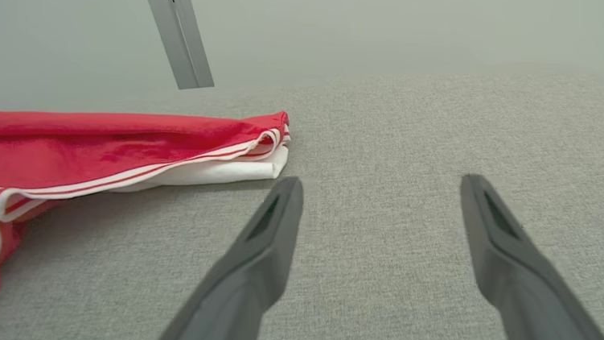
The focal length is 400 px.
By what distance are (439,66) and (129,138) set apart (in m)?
0.641

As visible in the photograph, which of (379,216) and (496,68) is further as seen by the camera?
(496,68)

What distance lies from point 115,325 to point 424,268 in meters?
0.173

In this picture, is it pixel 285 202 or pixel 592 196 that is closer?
pixel 285 202

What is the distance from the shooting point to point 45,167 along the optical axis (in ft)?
0.891

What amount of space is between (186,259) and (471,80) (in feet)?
1.184

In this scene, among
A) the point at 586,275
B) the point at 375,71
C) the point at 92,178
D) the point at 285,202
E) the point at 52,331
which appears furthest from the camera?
the point at 375,71

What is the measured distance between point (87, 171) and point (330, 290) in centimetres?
17.7

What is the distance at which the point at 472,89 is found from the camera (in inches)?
16.20

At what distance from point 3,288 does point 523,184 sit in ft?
1.134

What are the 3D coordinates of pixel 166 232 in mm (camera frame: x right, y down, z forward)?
(-88, 41, 281)

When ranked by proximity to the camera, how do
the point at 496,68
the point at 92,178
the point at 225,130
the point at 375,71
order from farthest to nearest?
the point at 375,71, the point at 496,68, the point at 225,130, the point at 92,178

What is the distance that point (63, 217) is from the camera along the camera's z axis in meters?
0.309

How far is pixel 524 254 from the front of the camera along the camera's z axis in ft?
0.250

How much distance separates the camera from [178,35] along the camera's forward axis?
0.785 m

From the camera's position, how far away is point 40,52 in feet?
2.707

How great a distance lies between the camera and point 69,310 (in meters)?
0.245

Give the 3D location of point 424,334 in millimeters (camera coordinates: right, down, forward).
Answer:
(63, 85, 199)

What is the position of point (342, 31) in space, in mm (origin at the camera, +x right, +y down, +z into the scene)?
(78, -265, 747)

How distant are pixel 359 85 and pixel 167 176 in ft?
0.813

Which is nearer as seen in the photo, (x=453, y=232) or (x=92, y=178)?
(x=453, y=232)

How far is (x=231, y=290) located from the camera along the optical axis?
76mm

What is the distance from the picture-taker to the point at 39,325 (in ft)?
0.788
